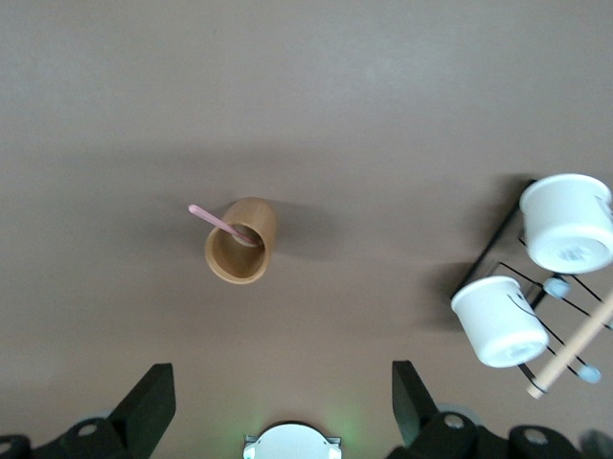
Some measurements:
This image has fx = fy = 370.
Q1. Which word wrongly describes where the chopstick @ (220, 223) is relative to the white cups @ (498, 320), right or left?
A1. right

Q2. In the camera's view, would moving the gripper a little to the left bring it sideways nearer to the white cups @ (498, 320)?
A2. no

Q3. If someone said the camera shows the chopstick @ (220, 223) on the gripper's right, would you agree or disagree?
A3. disagree

